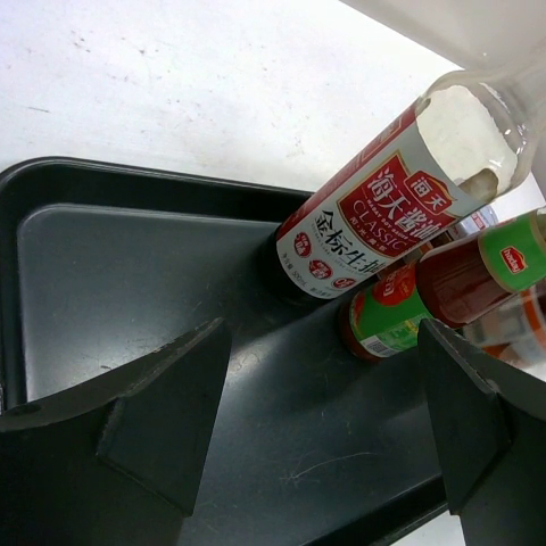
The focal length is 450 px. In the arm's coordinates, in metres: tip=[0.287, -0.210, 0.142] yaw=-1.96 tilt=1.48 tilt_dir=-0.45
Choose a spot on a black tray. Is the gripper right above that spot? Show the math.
Black tray: at (110, 258)
Going straight down, the gripper lands at: (179, 416)
Offset right in the picture ≈ -0.057 m
Offset up in the picture ≈ 0.077 m
Picture right, in the arm's axes = (cos(yaw), sin(yaw)) = (cos(-1.96), sin(-1.96)) = (-0.379, -0.925)
Picture up, in the arm's axes = (-sin(yaw), cos(yaw)) = (0.925, -0.379)
Move = offset right × picture right + offset up × picture up = -0.057 × (-0.379, -0.925) + 0.077 × (0.925, -0.379) = (0.093, 0.024) m
Target = tip + move = (0.287, -0.210) + (0.093, 0.024) = (0.380, -0.186) m
Length of the move = √(0.093² + 0.024²) = 0.096 m
Lined up (within 0.02 m)? 0.096 ≥ 0.02, so no
